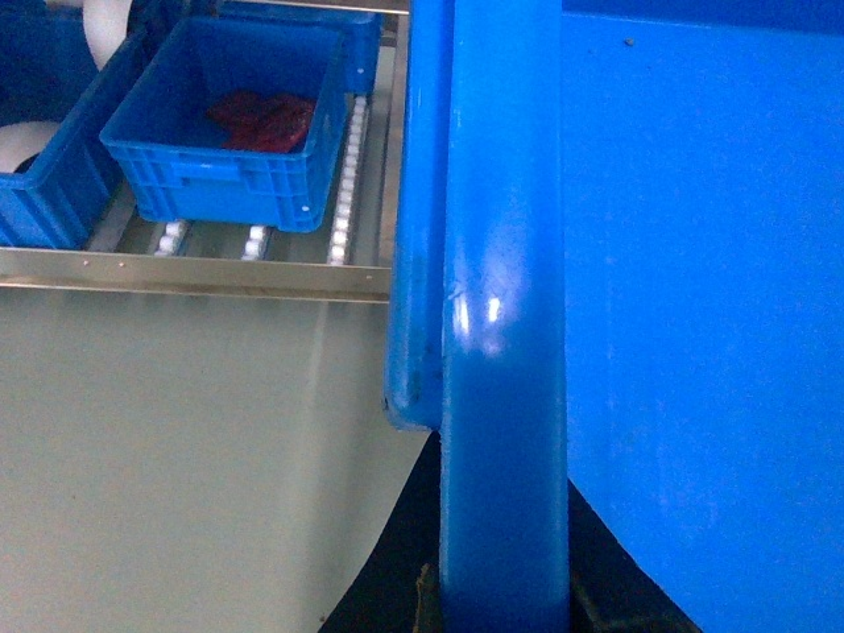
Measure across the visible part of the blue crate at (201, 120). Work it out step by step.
Real size ≈ 39.8 cm
Endpoints: (115, 114), (341, 131)
Size in pixels = √((341 - 115)² + (131 - 114)²) = 227 px
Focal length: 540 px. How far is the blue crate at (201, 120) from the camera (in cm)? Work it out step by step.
Distance from the camera = focal length × real size / size in pixels = 540 × 39.8 / 227 = 94.7 cm
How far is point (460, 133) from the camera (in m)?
0.07
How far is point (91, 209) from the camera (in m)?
0.89
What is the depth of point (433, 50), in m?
0.08
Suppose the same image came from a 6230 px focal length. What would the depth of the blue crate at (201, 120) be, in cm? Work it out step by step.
Distance from the camera = focal length × real size / size in pixels = 6230 × 39.8 / 227 = 1092.3 cm
